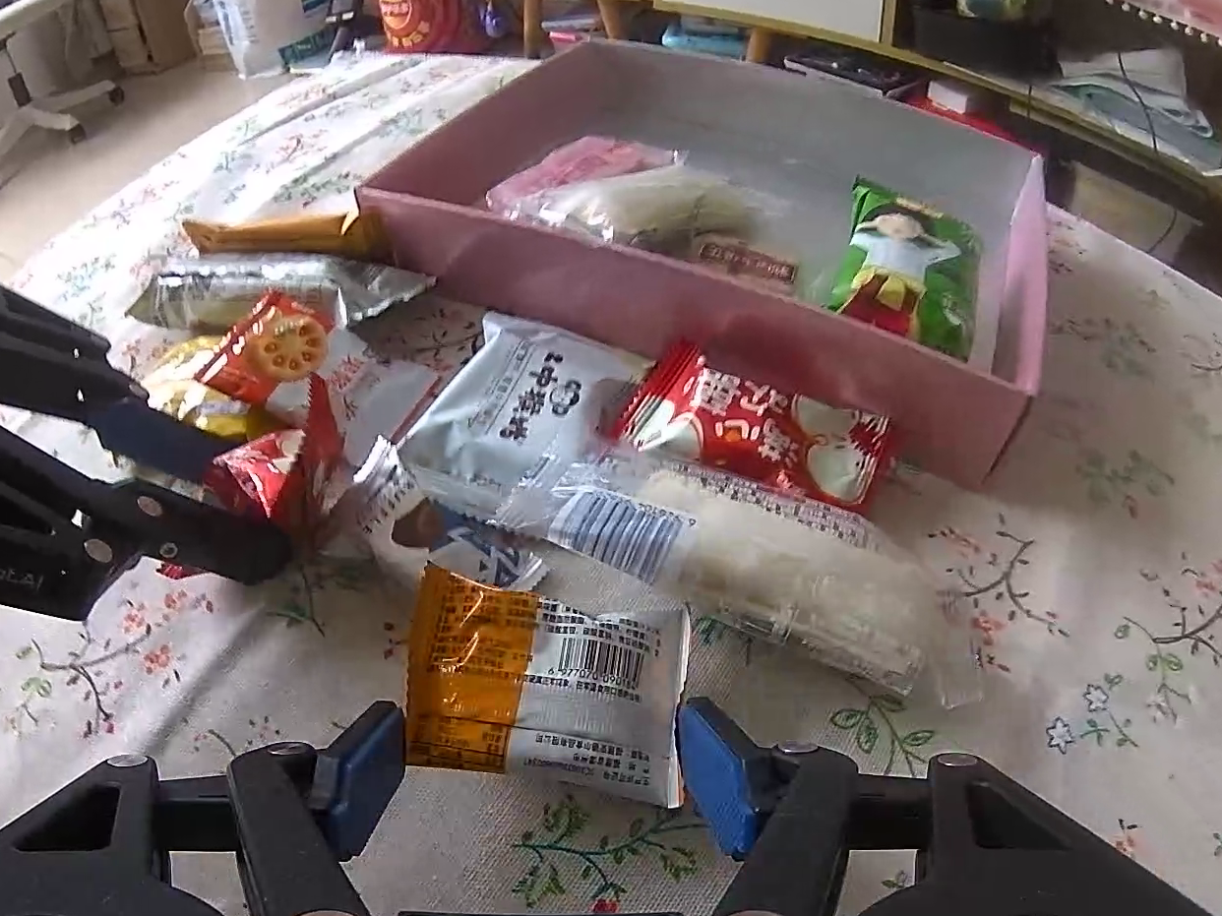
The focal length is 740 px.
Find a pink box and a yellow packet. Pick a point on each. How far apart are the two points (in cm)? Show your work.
Pink box: pixel (790, 136), depth ≈ 33.1 cm
Yellow packet: pixel (518, 682), depth ≈ 15.2 cm
Difference across the image ≈ 27.8 cm
Depth difference = 33.1 − 15.2 = 17.9 cm
Total distance = √(difference across the image² + depth difference²) = √(27.8² + 17.9²) = 33.1 cm
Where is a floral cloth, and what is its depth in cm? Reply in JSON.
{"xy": [1140, 566], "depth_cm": 18.5}
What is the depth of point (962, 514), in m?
0.206
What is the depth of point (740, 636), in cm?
19.0
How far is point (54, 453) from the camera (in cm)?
26.4
